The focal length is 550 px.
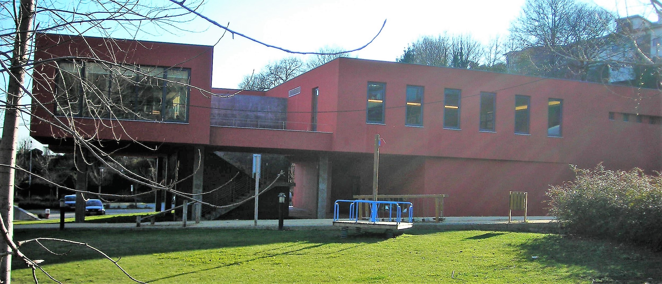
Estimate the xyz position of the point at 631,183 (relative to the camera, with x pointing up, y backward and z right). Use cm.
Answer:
(-97, -1296, 710)

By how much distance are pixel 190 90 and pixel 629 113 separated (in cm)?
2367

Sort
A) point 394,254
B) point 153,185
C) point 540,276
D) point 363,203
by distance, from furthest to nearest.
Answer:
point 363,203 > point 394,254 > point 540,276 > point 153,185

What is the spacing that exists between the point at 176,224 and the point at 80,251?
6392 mm

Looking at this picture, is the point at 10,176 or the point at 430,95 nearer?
the point at 10,176

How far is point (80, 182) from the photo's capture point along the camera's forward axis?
845 inches

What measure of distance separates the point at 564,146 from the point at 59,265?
2402cm

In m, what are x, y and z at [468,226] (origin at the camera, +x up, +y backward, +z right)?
(-2.82, -18.39, 4.60)

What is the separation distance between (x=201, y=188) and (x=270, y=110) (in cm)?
853

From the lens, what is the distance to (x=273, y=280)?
361 inches

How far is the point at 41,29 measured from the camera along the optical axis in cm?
428

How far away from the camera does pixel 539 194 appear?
2734 cm

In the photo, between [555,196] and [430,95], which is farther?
[430,95]

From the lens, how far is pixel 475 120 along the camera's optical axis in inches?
1022

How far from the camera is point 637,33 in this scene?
1245cm

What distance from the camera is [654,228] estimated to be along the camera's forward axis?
10781 millimetres

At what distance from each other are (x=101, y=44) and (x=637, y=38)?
35.4 ft

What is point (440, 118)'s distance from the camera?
25.4 metres

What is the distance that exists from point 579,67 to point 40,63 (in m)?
26.2

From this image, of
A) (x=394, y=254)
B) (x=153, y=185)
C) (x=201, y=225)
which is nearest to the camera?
(x=153, y=185)

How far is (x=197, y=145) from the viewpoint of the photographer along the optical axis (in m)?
22.3

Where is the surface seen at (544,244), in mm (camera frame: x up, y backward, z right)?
(-2269, -12117, 4719)

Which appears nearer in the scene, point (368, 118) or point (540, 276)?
point (540, 276)
